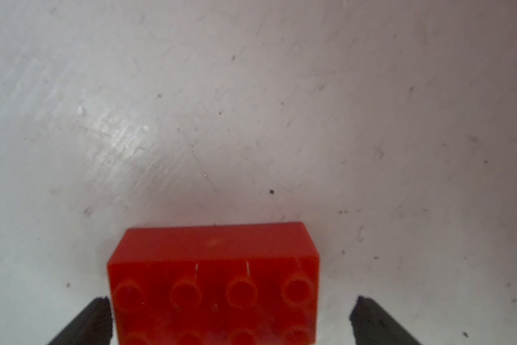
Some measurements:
sideways and up-down fingertip shift to the loose red brick seen at [212, 249] (cm; positive means right and up)	(-0.7, +2.1)
gripper advance to level with the loose red brick seen at [212, 249] (cm)	0.6
